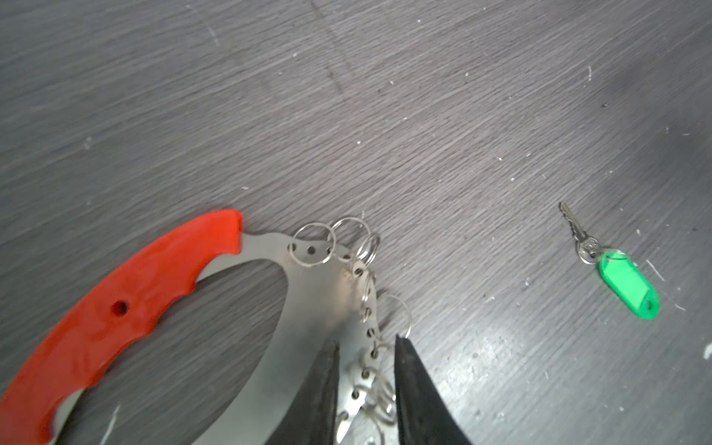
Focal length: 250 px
Relative to the red grip, the gripper is on the right.
Against the red grip, in depth from the camera, the green tag is farther.
The sideways direction that takes the gripper away from the green tag is left.
